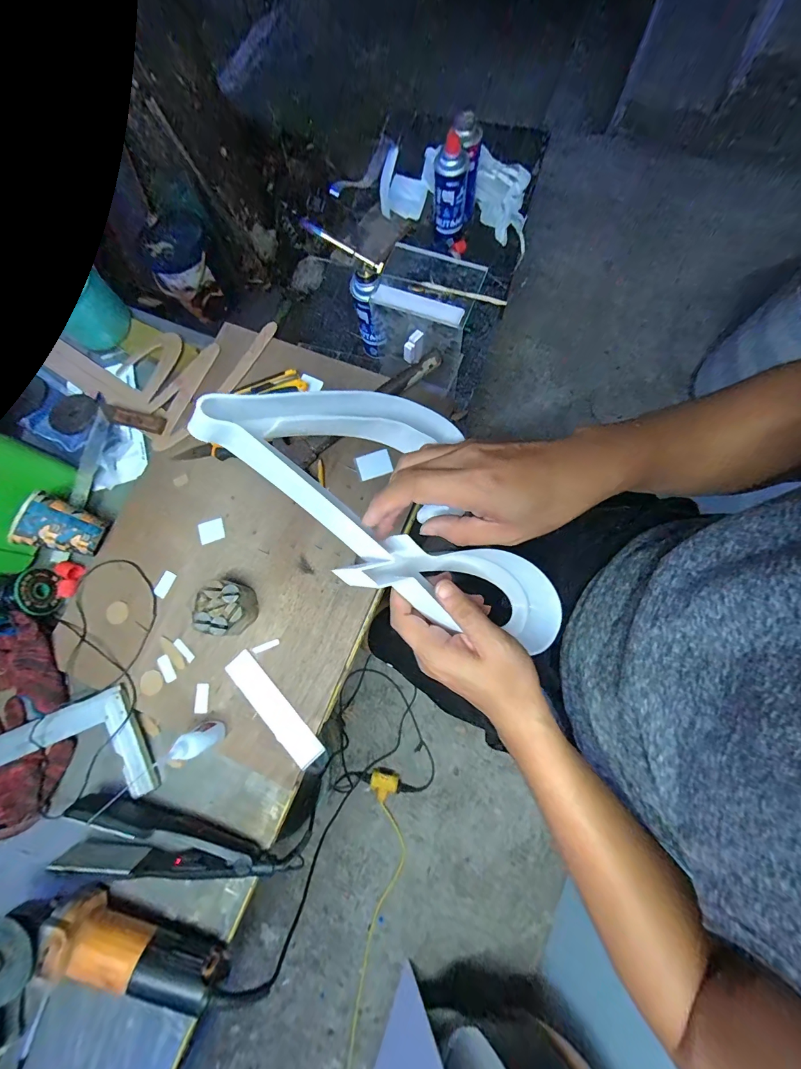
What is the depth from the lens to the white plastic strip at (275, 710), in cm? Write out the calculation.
Opposite edges: (233, 659), (315, 762)
Physical span parallel to the image plane: about 18.1 cm
Span in pixels = sqrt((315 - 233)^2 + (762 - 659)^2) = 132 px
Focal length: about 380 px
Distance = focal length * physical span / span in pixels = 380 * 18.1 / 132 = 52.1 cm
